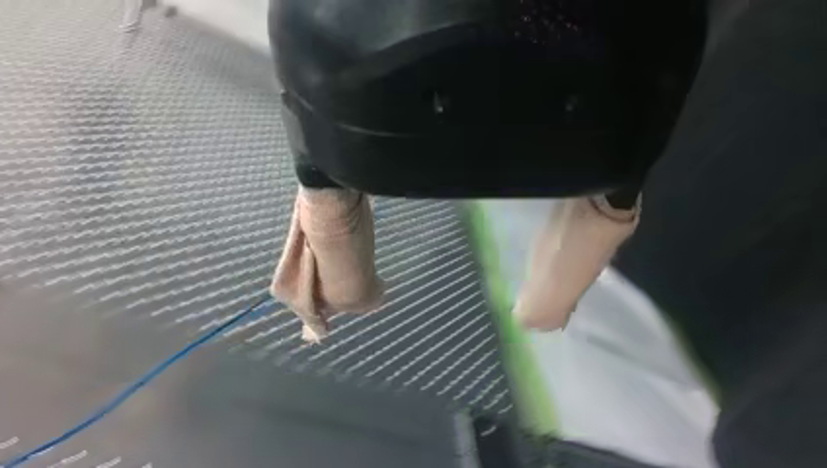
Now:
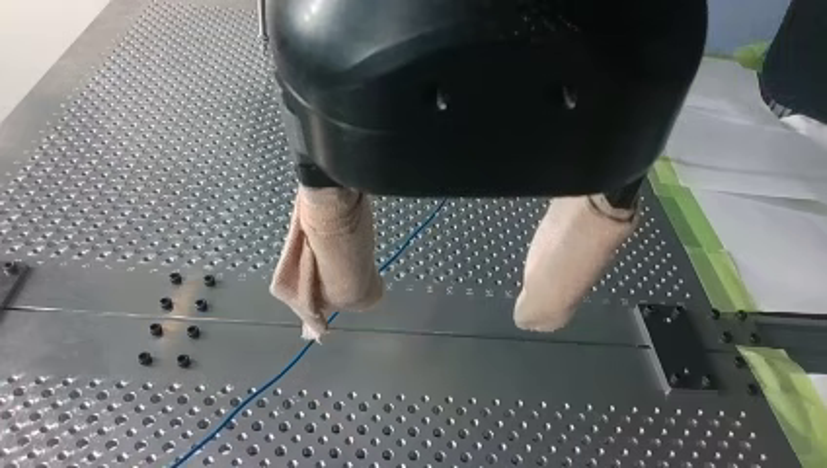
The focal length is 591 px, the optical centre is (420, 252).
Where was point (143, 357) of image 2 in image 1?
out of view
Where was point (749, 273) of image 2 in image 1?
[554, 399]
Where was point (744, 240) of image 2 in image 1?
[551, 367]
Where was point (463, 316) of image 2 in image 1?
[289, 391]
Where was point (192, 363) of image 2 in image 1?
out of view
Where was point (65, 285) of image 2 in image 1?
out of view
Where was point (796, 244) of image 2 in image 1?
[591, 380]
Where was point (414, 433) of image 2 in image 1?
out of view
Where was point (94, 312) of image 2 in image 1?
out of view
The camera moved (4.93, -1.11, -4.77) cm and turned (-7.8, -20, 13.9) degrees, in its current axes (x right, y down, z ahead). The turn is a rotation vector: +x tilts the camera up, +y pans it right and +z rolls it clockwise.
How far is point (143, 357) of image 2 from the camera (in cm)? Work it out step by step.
Same point in image 1: out of view, so can't triangulate
Depth ~ 48.5 cm
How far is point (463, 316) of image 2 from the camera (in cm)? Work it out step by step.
Same point in image 1: (289, 391)
Lens distortion: small
Without the rotation = (289, 391) rotated by (7.8, 20, -13.9) degrees = (523, 309)
Parallax in x = 523 - 463 = 60 px
Pixels from centre = 523 - 420 = 103 px
Depth = (focal length * move right - pixels from centre * move ahead) / parallax = (591 * 4.93 - 103 * (-4.77)) / 60 = (2913.63 - (-491.31)) / 60 = 3404.94 / 60 = 56.7 cm
